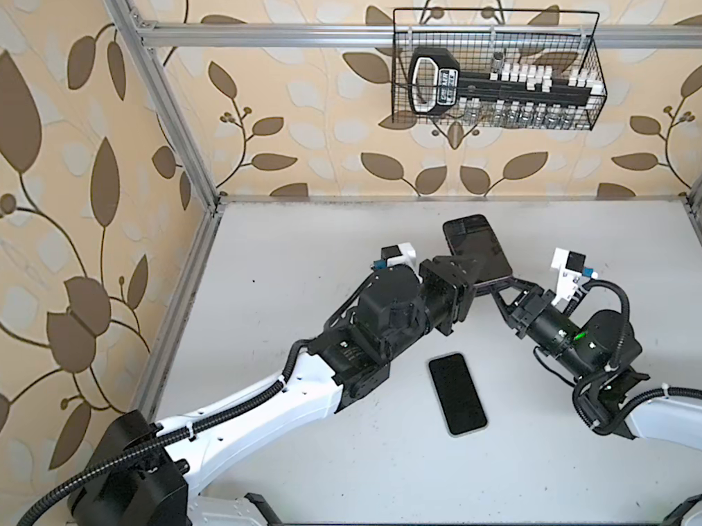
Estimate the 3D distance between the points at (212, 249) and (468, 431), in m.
0.695
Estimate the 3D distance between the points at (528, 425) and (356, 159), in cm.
68.5
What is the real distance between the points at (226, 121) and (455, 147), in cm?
50.2
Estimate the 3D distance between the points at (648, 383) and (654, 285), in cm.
48.6
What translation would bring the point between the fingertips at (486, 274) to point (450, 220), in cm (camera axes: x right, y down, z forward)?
-5.1, -8.5, 5.7
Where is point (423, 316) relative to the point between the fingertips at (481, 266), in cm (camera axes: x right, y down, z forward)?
-8.5, 6.0, -10.0
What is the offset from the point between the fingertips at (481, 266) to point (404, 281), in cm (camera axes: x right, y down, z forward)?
-10.7, 1.2, -16.4
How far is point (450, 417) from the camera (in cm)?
88.4
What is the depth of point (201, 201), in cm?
124.1
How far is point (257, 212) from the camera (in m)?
1.222
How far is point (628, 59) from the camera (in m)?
0.983
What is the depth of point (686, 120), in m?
1.084
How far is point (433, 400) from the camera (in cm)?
91.0
